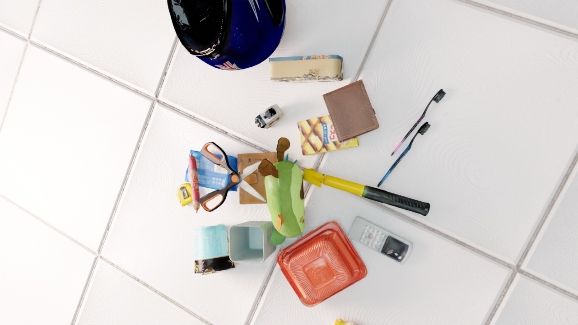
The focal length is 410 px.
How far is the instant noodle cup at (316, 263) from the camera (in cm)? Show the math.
Edges: (290, 285), (352, 245)
Physical size ≈ 17.8 cm
Size in pixels = √((352 − 290)² + (285 − 245)²) = 74 px
Distance = focal length × physical size ÷ size in pixels = 410 × 17.8 ÷ 74 = 98.6 cm
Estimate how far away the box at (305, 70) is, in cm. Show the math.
Edges: (269, 69), (343, 67)
Physical size ≈ 17.5 cm
Size in pixels = √((343 − 269)² + (69 − 67)²) = 74 px
Distance = focal length × physical size ÷ size in pixels = 410 × 17.5 ÷ 74 = 97.0 cm
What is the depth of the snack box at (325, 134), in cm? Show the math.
Edges: (301, 149), (357, 138)
Physical size ≈ 14.0 cm
Size in pixels = √((357 − 301)² + (149 − 138)²) = 57 px
Distance = focal length × physical size ÷ size in pixels = 410 × 14.0 ÷ 57 = 100.7 cm
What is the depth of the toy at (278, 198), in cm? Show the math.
Edges: (280, 138), (297, 236)
Physical size ≈ 22.9 cm
Size in pixels = √((297 − 280)² + (236 − 138)²) = 99 px
Distance = focal length × physical size ÷ size in pixels = 410 × 22.9 ÷ 99 = 94.8 cm
